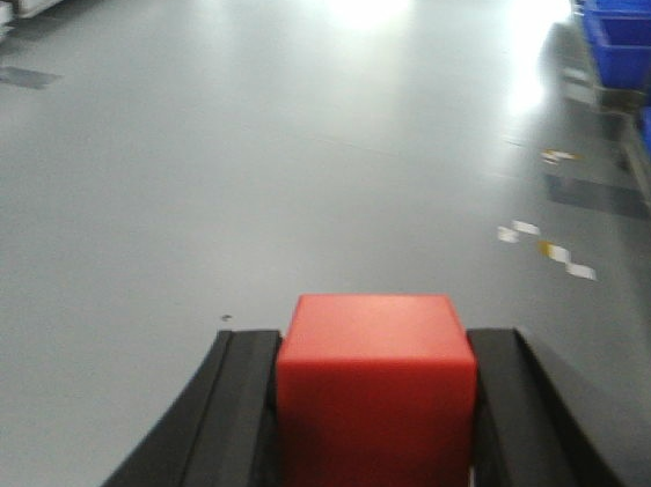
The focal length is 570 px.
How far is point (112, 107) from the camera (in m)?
2.140
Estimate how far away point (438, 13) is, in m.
3.381
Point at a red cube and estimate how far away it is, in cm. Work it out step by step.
Location: (377, 370)
Edge pixels: (278, 402), (474, 402)
Size in the image = 474 - 278 = 196 px
Real size: about 3.6 cm
Depth = focal length * real size / size in the image = 570 * 3.6 / 196 = 10.5 cm
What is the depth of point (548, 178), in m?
2.067
